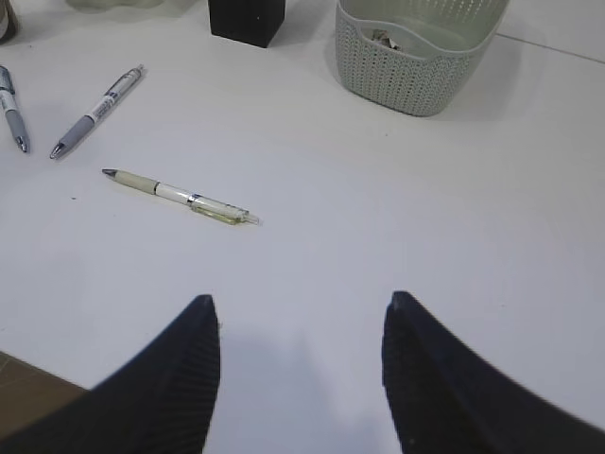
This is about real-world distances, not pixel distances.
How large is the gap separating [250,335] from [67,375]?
0.414 feet

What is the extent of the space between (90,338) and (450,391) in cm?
32.1

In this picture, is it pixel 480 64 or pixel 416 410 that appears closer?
pixel 416 410

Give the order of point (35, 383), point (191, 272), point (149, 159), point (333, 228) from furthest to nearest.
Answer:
point (149, 159), point (333, 228), point (191, 272), point (35, 383)

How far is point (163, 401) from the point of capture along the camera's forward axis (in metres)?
0.075

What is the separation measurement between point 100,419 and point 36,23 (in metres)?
0.619

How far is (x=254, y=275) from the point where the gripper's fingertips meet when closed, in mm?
256

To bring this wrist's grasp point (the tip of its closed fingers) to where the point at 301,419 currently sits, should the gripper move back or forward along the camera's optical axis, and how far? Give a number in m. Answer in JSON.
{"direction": "forward", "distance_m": 0.191}

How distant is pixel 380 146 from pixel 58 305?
1.047 feet

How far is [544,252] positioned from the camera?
0.408 meters

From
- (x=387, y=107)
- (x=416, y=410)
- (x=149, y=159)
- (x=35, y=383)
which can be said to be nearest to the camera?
(x=416, y=410)

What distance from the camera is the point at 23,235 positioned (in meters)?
0.381

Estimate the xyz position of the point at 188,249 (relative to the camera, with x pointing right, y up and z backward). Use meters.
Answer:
(-0.095, -0.033, -0.383)

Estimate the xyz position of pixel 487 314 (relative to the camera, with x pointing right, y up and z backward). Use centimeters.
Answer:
(14.4, -8.3, -36.8)

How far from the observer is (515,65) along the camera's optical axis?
57.1 cm

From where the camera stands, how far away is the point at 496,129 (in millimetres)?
500

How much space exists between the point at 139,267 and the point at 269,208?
0.390ft

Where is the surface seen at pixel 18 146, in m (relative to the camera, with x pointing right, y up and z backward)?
(-0.263, 0.058, -0.431)

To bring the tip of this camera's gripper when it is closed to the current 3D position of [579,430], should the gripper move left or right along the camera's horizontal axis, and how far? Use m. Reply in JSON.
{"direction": "right", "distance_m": 0.039}

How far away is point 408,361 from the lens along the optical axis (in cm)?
9.8

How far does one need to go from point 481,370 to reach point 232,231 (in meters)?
0.329

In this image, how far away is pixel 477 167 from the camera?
46.3 cm

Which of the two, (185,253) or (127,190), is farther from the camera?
(127,190)

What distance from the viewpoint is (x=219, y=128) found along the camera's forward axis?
1.543 ft

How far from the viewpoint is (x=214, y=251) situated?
1.259 feet

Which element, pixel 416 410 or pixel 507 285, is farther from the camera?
pixel 507 285

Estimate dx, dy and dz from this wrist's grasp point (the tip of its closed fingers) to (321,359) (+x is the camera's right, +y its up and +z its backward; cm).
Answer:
(1.4, -8.4, -21.6)
